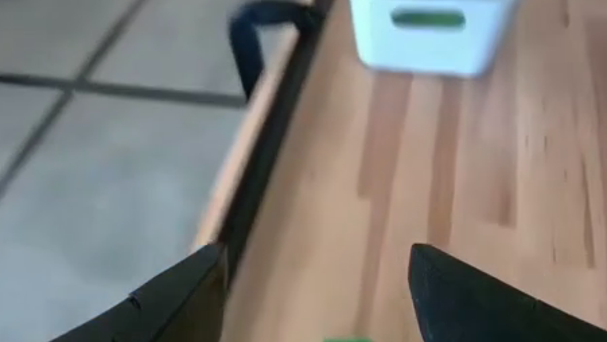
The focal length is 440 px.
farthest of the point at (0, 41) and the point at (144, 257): the point at (0, 41)
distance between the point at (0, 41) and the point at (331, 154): 8.7 ft
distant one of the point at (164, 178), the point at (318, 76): the point at (164, 178)
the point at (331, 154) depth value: 1.2 ft
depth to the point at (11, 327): 4.1 ft
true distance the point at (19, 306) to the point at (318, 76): 4.5 ft
